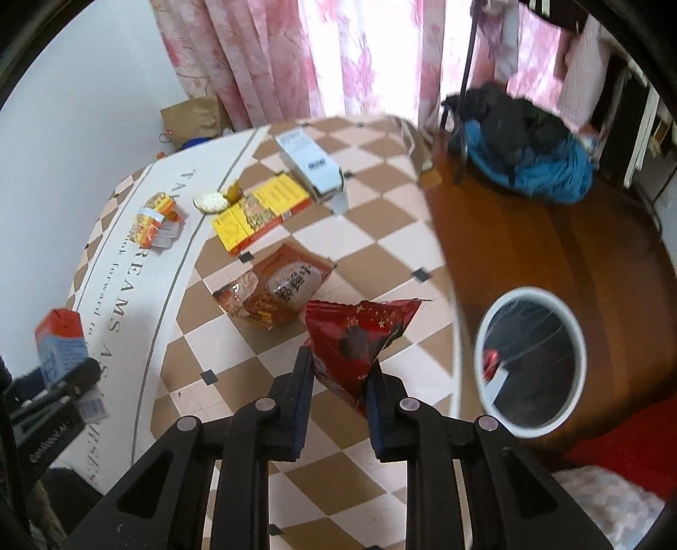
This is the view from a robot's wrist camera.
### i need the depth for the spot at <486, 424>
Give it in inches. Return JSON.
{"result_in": 2.4}

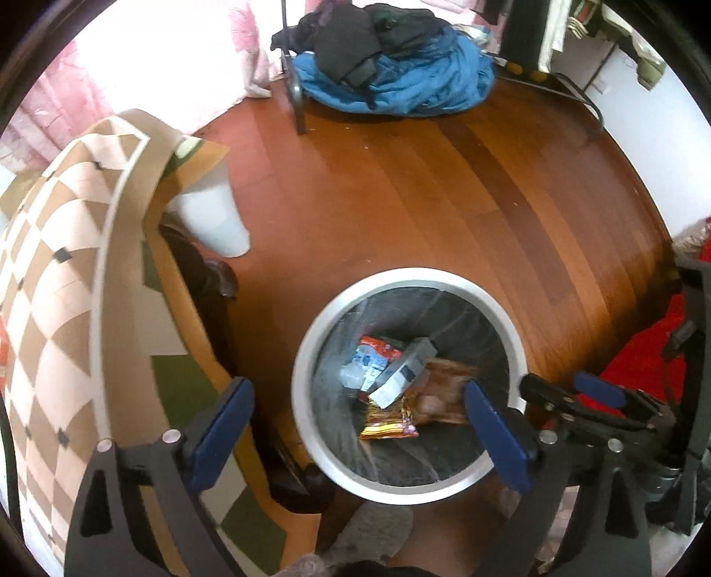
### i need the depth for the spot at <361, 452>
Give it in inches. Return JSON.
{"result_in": 11.4}

